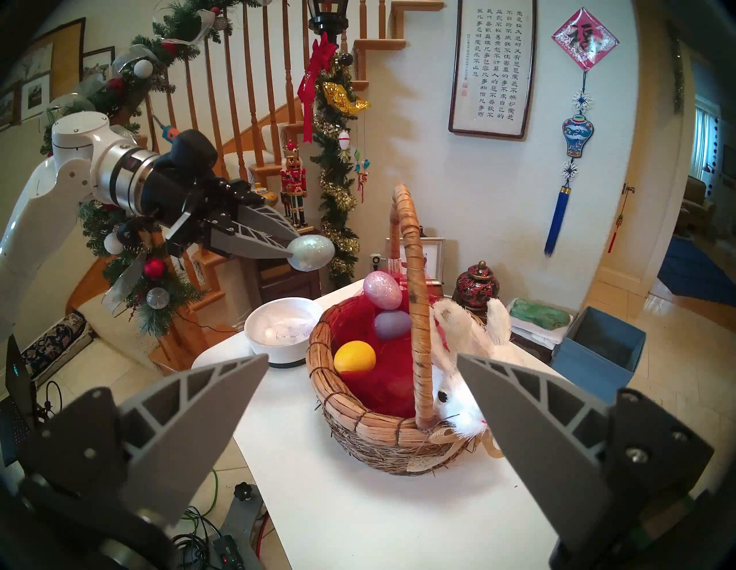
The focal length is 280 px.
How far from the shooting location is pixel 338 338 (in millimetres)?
353

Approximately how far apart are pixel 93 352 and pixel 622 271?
156.55 inches

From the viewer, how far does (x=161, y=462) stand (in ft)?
0.187

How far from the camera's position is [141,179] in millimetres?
257

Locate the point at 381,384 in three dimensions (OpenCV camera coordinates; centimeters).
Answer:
(1.9, 10.7, 29.0)

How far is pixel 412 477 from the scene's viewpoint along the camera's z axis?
0.298m

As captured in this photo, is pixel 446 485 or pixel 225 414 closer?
pixel 225 414

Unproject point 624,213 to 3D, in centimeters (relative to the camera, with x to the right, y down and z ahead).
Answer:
(147.3, -39.0, 133.6)

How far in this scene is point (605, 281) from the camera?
2.129m

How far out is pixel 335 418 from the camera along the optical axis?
25.1 centimetres

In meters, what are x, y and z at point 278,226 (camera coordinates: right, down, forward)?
(-0.100, -0.066, 0.325)

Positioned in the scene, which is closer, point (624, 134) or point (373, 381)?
point (373, 381)

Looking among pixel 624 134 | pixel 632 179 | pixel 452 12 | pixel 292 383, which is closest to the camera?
pixel 292 383

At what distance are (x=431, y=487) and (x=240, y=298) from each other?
1439 mm

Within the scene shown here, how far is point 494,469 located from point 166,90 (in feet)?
4.746

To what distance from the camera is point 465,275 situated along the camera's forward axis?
1.408 m

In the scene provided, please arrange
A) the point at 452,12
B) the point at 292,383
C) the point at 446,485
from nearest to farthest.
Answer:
the point at 446,485 → the point at 292,383 → the point at 452,12

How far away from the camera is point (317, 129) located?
1178 millimetres

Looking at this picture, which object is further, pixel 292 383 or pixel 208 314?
pixel 208 314

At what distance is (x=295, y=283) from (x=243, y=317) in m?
0.473

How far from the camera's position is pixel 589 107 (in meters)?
0.950

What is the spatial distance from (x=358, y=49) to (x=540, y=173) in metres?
1.041

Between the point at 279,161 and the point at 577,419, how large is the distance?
5.083 ft
